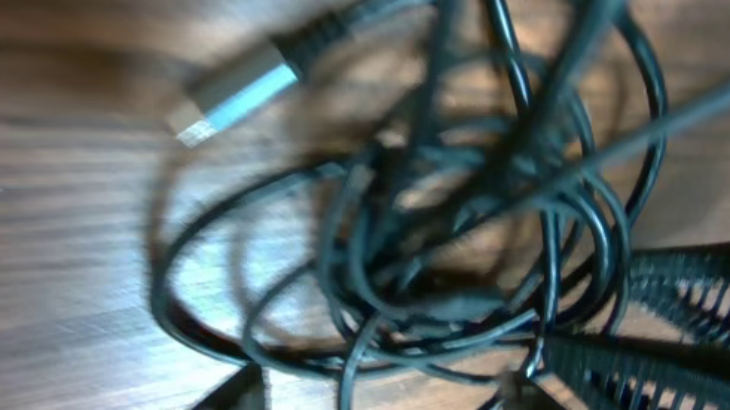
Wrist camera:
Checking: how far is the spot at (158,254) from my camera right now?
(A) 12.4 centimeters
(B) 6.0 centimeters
(A)
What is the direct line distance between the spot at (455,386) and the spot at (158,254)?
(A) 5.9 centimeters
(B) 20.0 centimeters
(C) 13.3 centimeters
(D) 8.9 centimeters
(C)
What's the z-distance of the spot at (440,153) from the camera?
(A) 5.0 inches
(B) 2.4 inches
(A)
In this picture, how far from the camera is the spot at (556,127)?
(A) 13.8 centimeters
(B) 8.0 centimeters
(A)
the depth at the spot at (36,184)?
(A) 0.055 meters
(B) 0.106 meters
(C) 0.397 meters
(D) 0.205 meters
(B)
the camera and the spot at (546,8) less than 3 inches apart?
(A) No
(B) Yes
(A)
